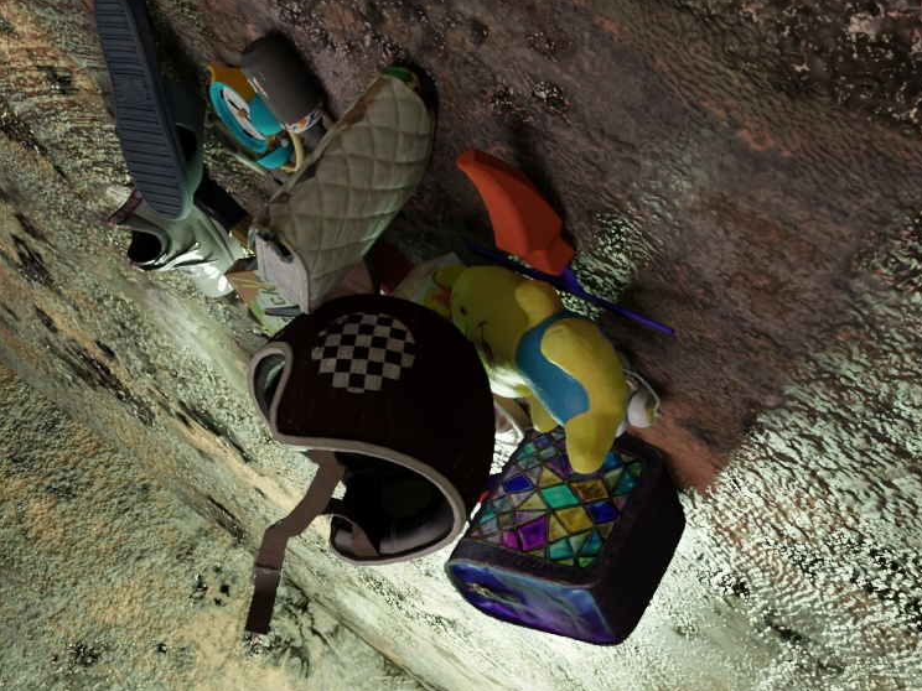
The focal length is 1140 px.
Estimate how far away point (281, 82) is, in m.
1.02
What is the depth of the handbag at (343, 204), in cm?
95.1
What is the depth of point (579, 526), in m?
1.12
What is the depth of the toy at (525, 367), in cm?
101.5
